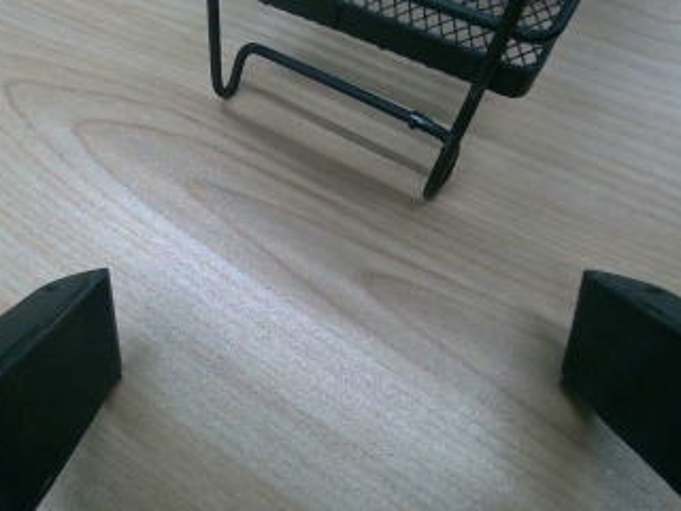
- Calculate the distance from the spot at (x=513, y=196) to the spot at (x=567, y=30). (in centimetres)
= 6.7
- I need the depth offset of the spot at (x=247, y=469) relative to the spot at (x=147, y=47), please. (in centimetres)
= -4.7
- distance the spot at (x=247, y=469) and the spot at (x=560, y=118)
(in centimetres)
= 12.0
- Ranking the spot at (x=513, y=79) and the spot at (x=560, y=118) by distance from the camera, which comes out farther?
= spot at (x=560, y=118)
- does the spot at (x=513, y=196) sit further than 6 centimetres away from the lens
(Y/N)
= Y
